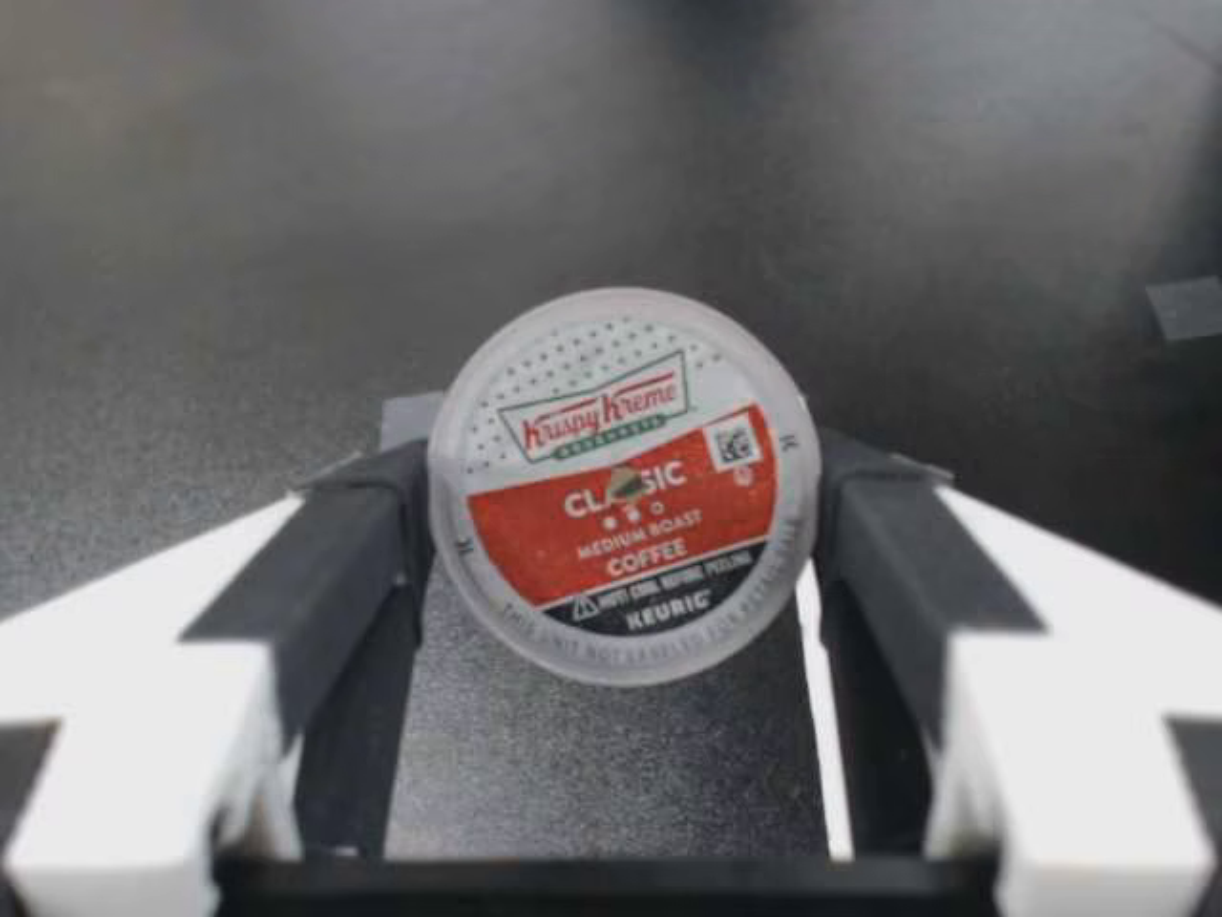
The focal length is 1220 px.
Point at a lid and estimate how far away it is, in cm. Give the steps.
Position in the image: (625, 447)
Edges: (623, 289), (623, 684)
Size in pixels = 684 − 289 = 395 px
Real size ≈ 3.8 cm
Distance from the camera = focal length × real size / size in pixels = 1220 × 3.8 / 395 = 11.7 cm
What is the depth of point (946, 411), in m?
0.316
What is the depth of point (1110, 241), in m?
0.336
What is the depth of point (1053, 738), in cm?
6.2
